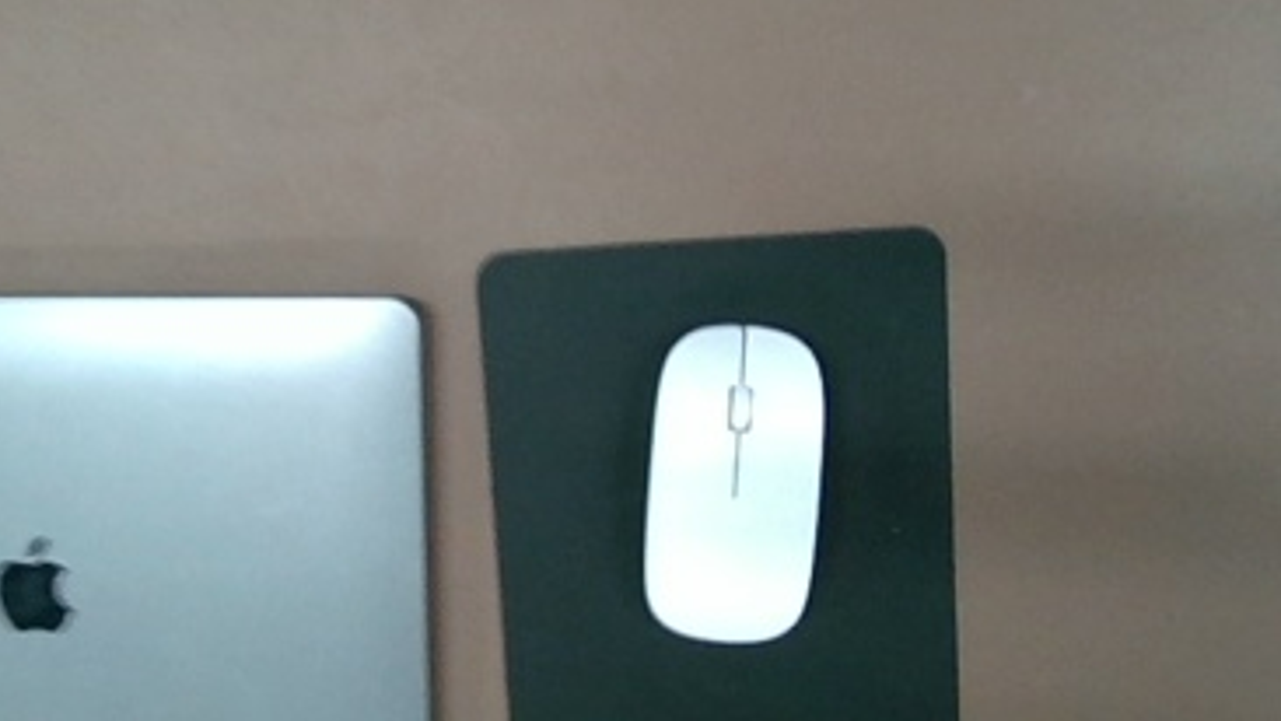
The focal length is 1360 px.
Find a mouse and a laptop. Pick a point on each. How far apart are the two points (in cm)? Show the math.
Mouse: at (736, 435), depth ≈ 46.7 cm
Laptop: at (85, 544), depth ≈ 50.7 cm
Gap across the image ≈ 24.1 cm
Depth gap = 50.7 − 46.7 = 4.0 cm
Distance = √(gap across the image² + depth gap²) = √(24.1² + 4.0²) = 24.4 cm
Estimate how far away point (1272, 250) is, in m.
0.46
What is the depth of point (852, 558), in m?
0.48
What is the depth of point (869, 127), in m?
0.46
